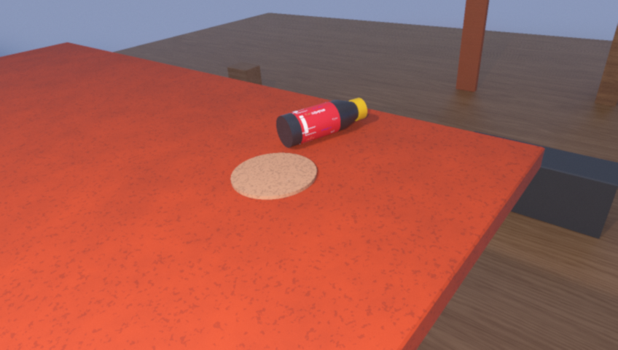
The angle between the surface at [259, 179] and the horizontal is 0°.
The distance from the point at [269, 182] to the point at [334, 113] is 14.4cm.
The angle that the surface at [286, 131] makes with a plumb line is 1°.
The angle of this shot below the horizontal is 30°.
